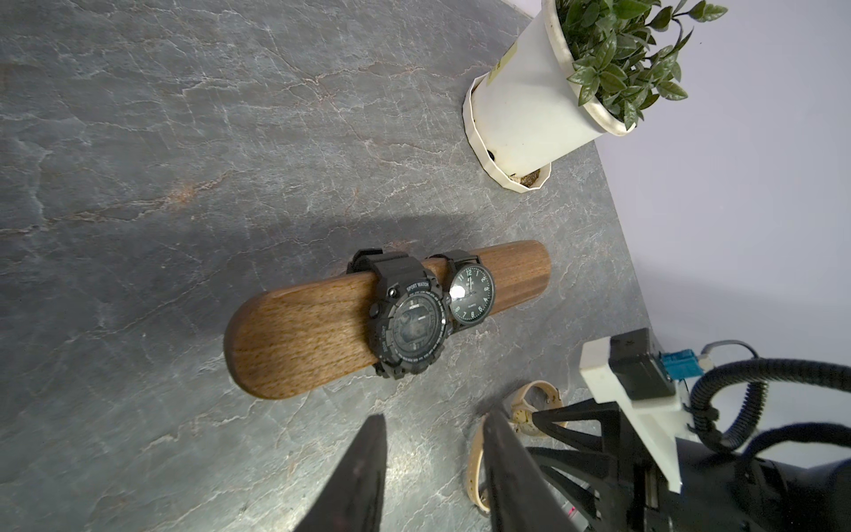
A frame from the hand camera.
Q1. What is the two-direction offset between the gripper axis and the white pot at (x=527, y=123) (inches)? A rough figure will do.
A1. To line the gripper up with the white pot at (x=527, y=123) in its own frame, it should move 4 inches right and 3 inches up.

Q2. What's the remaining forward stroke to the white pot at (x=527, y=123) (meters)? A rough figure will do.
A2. The approach-axis offset between the TCP and the white pot at (x=527, y=123) is 0.30 meters.

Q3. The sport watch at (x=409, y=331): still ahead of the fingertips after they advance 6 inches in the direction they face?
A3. nope

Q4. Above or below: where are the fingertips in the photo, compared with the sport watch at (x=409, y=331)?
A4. In the photo, the fingertips are below the sport watch at (x=409, y=331).

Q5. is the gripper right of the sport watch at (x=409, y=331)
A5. yep

